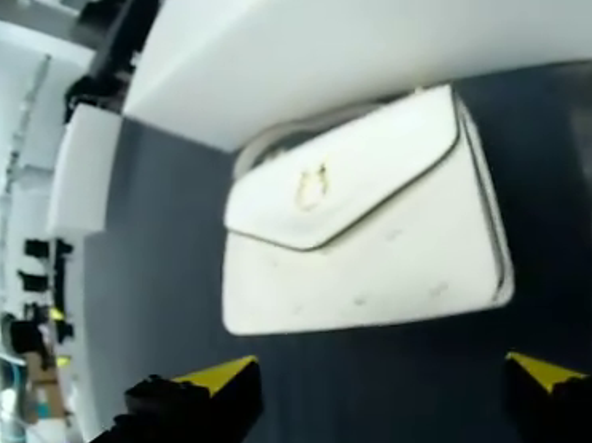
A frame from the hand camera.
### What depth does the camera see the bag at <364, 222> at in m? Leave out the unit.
0.182

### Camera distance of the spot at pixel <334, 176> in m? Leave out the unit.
0.201

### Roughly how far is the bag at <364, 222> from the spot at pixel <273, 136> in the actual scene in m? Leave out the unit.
0.185

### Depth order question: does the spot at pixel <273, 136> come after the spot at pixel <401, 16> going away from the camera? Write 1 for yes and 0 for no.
1

